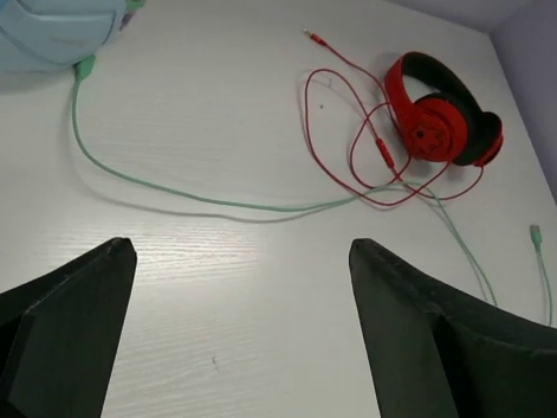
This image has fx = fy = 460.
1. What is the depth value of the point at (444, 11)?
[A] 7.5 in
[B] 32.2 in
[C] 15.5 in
B
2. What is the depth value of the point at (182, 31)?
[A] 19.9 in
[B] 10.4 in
A
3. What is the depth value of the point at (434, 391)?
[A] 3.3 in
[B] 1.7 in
A
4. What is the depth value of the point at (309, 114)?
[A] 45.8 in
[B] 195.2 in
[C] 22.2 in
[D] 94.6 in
C
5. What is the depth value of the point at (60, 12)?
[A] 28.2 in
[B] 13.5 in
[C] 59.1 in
B
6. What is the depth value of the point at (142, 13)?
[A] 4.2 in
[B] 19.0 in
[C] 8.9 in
B
